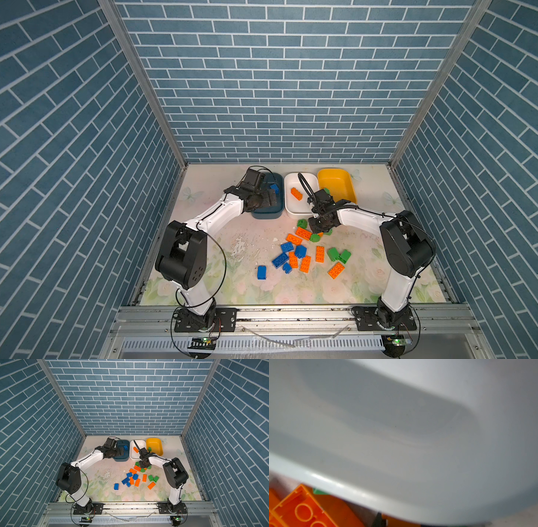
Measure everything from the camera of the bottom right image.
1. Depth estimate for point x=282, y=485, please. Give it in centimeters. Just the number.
11.0
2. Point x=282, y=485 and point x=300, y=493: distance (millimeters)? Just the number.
36
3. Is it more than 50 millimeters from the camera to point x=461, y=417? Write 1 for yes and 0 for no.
1
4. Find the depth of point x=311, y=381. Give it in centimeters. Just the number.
9.3
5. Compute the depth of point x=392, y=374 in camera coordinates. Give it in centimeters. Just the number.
9.1
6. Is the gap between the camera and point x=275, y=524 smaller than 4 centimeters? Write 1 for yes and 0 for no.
0
